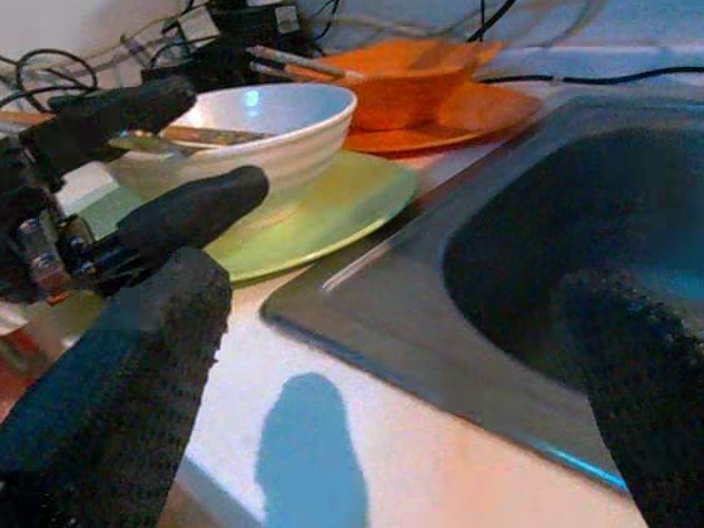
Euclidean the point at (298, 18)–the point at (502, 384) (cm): 68.1
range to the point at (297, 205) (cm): 30.2
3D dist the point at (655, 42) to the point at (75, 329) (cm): 53.5
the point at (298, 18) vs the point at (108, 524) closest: point at (108, 524)
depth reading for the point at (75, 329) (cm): 23.5
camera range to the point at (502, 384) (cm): 17.8
